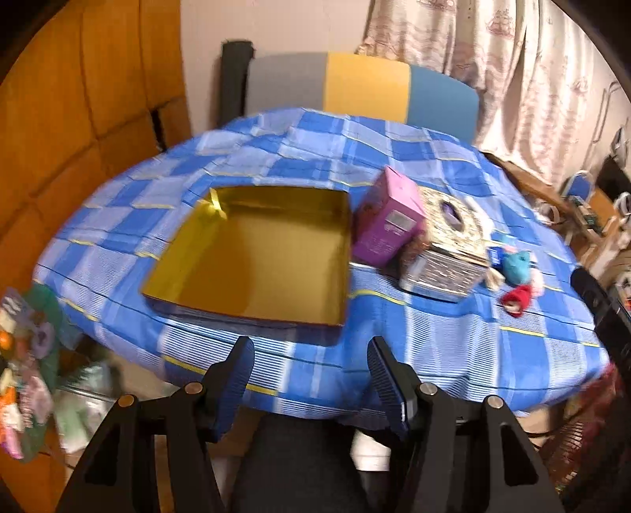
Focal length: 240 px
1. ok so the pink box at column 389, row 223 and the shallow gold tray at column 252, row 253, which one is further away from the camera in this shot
The shallow gold tray.
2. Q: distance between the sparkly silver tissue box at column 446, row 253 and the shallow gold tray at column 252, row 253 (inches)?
11.4 inches.
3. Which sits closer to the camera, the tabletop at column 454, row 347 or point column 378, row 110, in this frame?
The tabletop at column 454, row 347.
